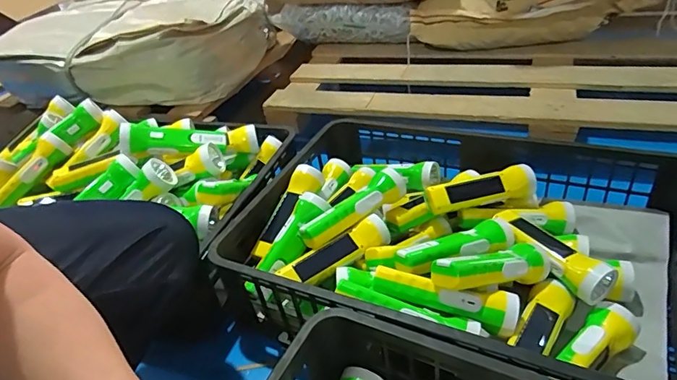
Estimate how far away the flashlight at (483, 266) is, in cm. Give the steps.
Edges: (430, 272), (550, 262)
Actual size ≈ 14.7 cm
Size in the image = √((550 - 430)² + (272 - 262)²) = 120 px
Focal length ≈ 450 px
Depth = focal length · actual size / size in the image = 450 · 14.7 / 120 = 55.1 cm
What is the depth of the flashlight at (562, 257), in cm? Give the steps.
Edges: (492, 217), (610, 291)
Actual size ≈ 18.7 cm
Size in the image = √((610 - 492)² + (291 - 217)²) = 139 px
Depth = focal length · actual size / size in the image = 450 · 18.7 / 139 = 60.5 cm
